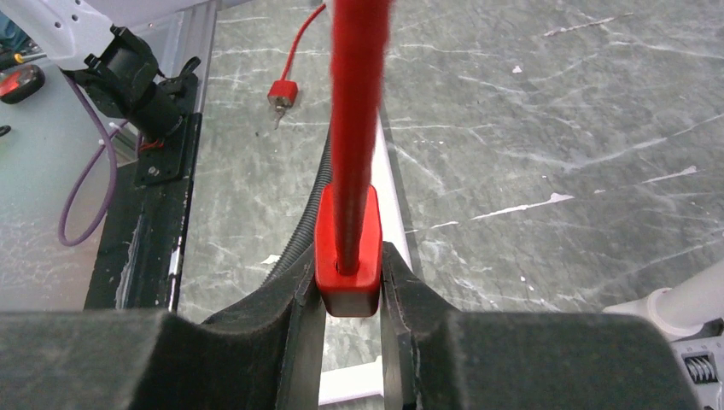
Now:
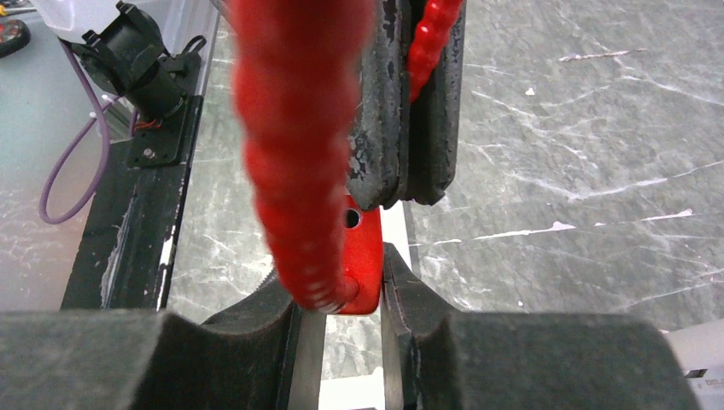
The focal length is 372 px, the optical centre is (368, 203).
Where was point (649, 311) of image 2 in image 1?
[659, 274]
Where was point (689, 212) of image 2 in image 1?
[693, 169]
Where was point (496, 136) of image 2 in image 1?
[486, 116]
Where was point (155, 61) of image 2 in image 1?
[152, 81]
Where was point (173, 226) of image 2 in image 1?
[180, 237]
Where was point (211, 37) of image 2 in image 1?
[206, 57]
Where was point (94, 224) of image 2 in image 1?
[107, 242]
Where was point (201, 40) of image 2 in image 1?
[196, 60]
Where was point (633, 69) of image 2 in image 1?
[621, 34]
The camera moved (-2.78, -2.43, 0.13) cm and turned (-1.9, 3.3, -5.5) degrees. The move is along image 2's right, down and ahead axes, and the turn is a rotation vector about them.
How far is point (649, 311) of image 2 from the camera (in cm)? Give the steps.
In image 1: (659, 274)
Lens distortion: small
With the camera's turn undone = (659, 274) rotated by (1.9, -3.3, 5.5) degrees = (617, 284)
Parallax in x = 617 - 649 = -32 px
Pixels from centre = 617 - 368 = 249 px
Depth = (focal length × move right - pixels from centre × move ahead) / parallax = (372 × (-2.78) - 249 × 0.13) / (-32) = (-1034.16 - 32.37) / (-32) = -1066.53 / (-32) = 33.3 cm
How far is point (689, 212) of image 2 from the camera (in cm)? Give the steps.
In image 1: (693, 169)
Lens distortion: small
With the camera's turn undone = (693, 169) rotated by (1.9, -3.3, 5.5) degrees = (660, 187)
Parallax in x = 660 - 689 = -29 px
Pixels from centre = 660 - 368 = 292 px
Depth = (focal length × move right - pixels from centre × move ahead) / parallax = (372 × (-2.78) - 292 × 0.13) / (-29) = (-1034.16 - 37.96) / (-29) = -1072.12 / (-29) = 37.0 cm
